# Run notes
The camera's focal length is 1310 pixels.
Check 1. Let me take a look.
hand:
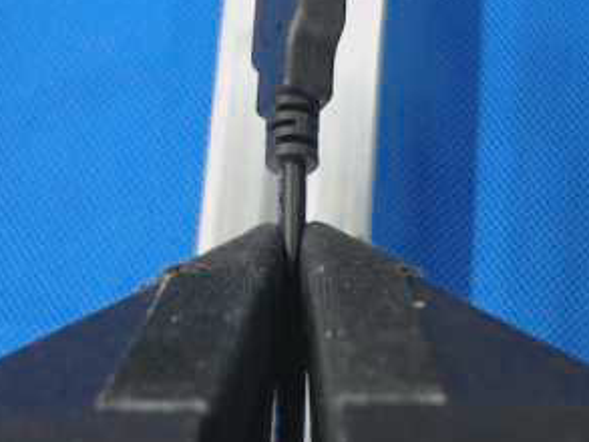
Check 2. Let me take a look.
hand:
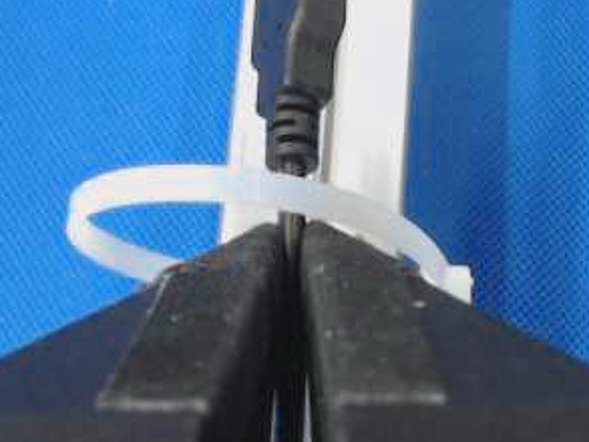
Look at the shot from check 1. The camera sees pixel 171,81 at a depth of 10.3 inches.
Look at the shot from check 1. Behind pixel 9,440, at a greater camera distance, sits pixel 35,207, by 6.3 inches.
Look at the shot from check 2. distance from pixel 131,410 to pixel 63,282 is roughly 5.6 inches
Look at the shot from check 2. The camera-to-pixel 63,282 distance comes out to 9.3 inches.
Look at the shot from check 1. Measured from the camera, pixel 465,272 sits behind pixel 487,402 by 6.1 inches.
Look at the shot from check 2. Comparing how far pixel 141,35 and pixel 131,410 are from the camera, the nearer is pixel 131,410.
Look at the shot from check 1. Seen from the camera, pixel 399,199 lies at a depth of 10.1 inches.
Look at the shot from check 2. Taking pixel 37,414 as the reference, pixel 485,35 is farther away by 6.4 inches.
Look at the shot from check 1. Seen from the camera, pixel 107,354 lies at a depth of 4.3 inches.
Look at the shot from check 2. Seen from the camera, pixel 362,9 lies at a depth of 9.1 inches.
